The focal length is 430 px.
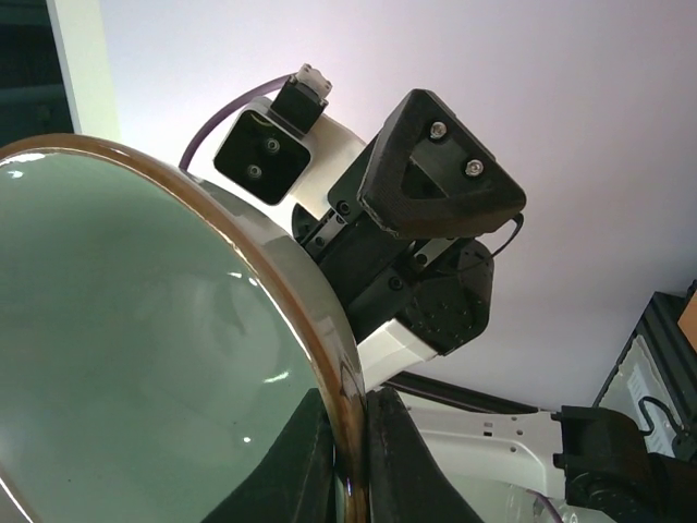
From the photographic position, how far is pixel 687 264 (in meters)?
0.58

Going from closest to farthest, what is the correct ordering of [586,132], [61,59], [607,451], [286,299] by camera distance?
[286,299]
[607,451]
[586,132]
[61,59]

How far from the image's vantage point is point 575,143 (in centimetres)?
56.0

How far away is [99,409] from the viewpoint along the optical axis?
0.14 meters

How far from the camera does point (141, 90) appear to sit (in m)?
0.74

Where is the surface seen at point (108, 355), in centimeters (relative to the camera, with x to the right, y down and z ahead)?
(-7.7, 3.1, 13.6)

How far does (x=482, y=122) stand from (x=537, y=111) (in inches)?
2.74

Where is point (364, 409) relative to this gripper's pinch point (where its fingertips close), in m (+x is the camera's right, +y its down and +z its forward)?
(0.002, -0.004, -0.015)

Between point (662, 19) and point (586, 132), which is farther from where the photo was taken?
point (586, 132)

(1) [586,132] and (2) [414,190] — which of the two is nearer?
(2) [414,190]

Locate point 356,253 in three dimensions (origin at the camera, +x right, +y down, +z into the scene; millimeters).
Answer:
(5, -3, 231)

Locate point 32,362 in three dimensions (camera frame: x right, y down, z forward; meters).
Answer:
(-0.094, 0.031, 0.126)

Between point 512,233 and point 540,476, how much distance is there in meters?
0.36

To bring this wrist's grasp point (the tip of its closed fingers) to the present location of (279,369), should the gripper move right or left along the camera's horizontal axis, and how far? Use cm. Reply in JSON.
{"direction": "left", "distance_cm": 2.2}

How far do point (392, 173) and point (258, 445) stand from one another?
96 millimetres

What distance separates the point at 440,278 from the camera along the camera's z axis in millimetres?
297

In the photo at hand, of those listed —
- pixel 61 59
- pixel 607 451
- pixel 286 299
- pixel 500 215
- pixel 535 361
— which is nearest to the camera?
pixel 286 299

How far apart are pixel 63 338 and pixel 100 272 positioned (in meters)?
0.03

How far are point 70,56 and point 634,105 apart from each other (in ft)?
3.14

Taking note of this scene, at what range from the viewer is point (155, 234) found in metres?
0.12

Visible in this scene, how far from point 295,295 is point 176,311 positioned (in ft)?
0.26

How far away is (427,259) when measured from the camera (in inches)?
8.70

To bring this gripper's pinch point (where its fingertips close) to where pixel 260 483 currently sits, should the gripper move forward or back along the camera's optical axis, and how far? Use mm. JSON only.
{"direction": "back", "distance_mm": 41}

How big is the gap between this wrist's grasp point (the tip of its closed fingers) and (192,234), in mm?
63

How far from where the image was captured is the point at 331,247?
24.0cm

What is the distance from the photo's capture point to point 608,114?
53.4 cm

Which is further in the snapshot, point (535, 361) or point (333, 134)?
point (535, 361)
